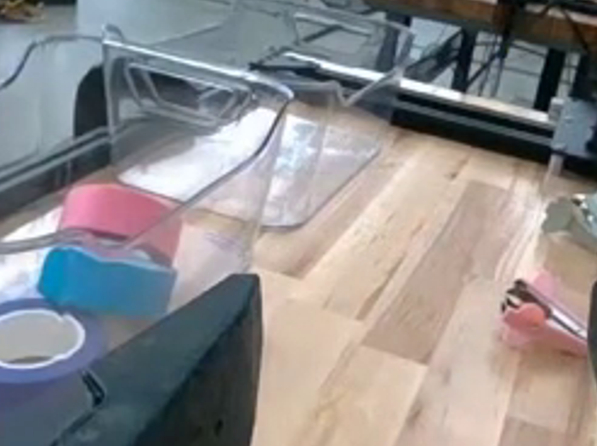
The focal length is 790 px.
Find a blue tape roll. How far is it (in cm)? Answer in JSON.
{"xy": [93, 282], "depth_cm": 36.3}
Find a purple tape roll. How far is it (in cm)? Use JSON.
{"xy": [32, 342], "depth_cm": 33.4}
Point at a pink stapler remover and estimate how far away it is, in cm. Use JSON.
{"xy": [539, 321], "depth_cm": 46.0}
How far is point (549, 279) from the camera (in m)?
0.527
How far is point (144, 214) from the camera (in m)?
0.400
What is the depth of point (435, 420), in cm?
37.5
